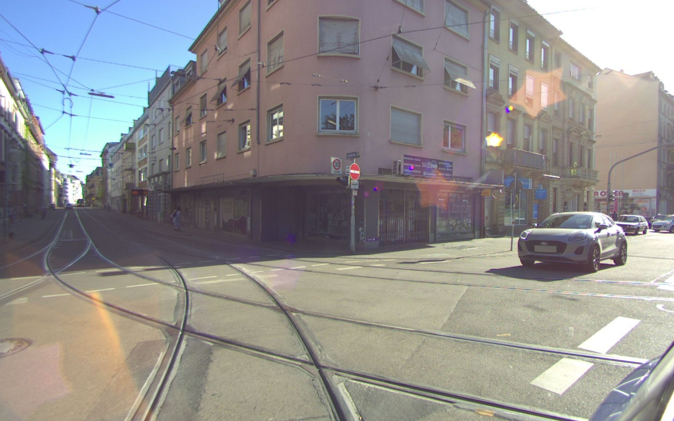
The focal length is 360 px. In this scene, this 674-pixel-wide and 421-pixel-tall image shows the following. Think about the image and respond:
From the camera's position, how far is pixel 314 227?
17.9 meters

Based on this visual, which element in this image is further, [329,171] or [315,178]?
[315,178]

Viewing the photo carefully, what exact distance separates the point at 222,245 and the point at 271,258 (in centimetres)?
468

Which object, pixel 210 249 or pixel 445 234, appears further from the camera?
pixel 445 234

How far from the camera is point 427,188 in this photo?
17917 millimetres

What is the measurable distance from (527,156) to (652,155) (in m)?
42.2

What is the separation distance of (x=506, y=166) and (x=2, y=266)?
2097cm

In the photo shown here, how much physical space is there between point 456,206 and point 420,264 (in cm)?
1062

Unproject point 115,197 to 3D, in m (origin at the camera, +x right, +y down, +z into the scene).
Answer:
(-45.21, -2.57, 73.22)

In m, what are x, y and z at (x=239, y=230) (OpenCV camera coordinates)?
(-5.41, 1.08, 19.85)

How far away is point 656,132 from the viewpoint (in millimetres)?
49946

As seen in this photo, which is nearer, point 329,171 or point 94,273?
point 94,273

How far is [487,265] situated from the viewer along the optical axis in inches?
379

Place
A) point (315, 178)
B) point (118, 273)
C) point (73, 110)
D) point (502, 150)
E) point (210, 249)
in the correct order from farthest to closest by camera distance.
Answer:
point (502, 150), point (73, 110), point (315, 178), point (210, 249), point (118, 273)

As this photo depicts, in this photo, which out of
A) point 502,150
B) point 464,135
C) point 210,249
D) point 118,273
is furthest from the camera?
point 502,150

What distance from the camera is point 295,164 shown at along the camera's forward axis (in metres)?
15.2

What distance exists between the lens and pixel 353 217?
15.7 meters

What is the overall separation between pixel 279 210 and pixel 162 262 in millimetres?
8801

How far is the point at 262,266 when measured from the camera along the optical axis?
29.8 feet

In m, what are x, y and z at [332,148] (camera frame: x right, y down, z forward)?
(-0.18, -2.41, 14.67)

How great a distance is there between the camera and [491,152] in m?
21.4

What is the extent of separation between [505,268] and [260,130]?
12738mm

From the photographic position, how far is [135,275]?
25.8ft
